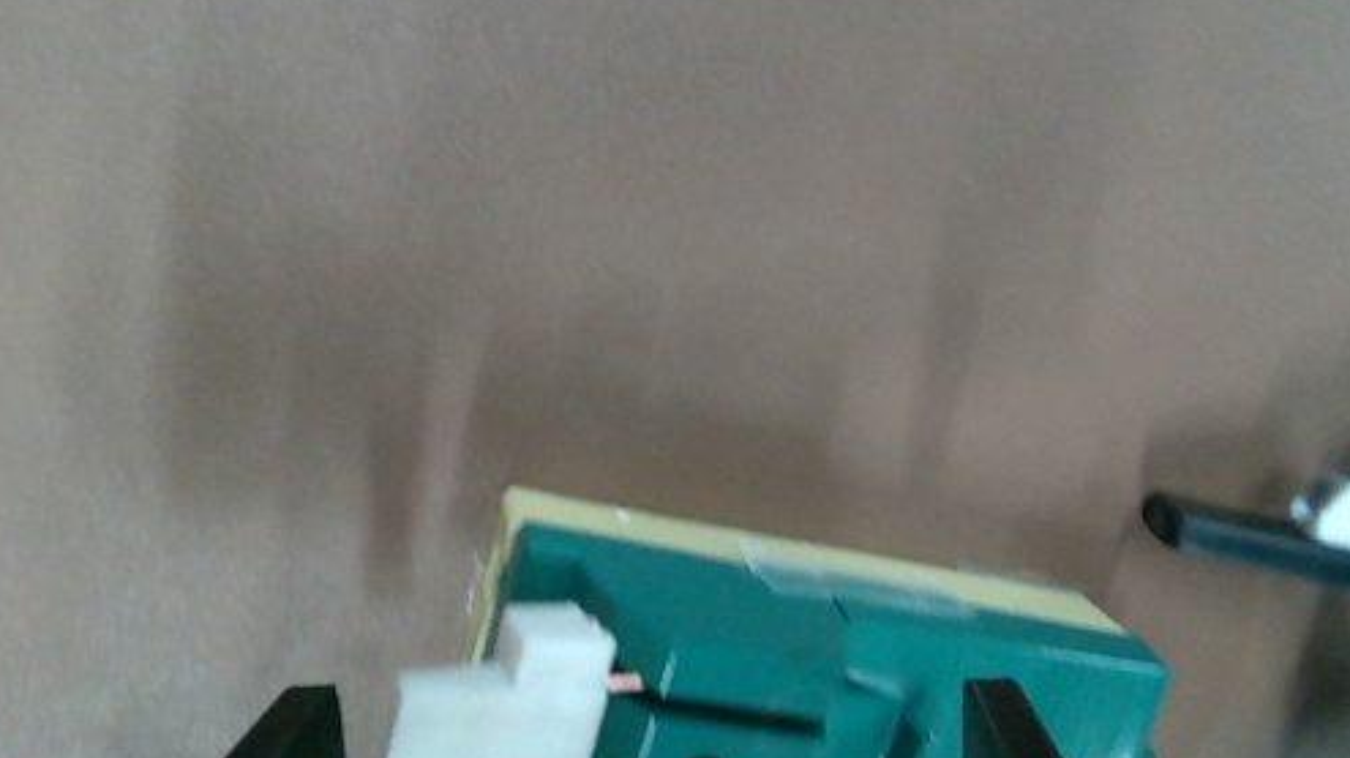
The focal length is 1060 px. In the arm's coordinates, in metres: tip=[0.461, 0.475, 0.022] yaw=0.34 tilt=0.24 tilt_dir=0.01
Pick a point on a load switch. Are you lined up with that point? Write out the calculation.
Load switch: pixel (786, 734)
Spot straight below the gripper: (654, 699)
Gap right in the image ~ 0.016 m
Gap up in the image ~ 0.003 m
Image right, in the arm's axes = (cos(yaw), sin(yaw)) = (cos(0.34), sin(0.34)) = (0.943, 0.333)
Image up, in the arm's axes = (-sin(yaw), cos(yaw)) = (-0.333, 0.943)
Move = gap right * image right + gap up * image up = 0.016 * (0.943, 0.333) + 0.003 * (-0.333, 0.943) = (0.014, 0.008) m
New position = tip + move = (0.461, 0.475) + (0.014, 0.008) = (0.475, 0.483) m
Distance to move = sqrt(0.014**2 + 0.008**2) = 0.016 m
Lined up (within 0.02 m)? 0.016 < 0.02, so yes
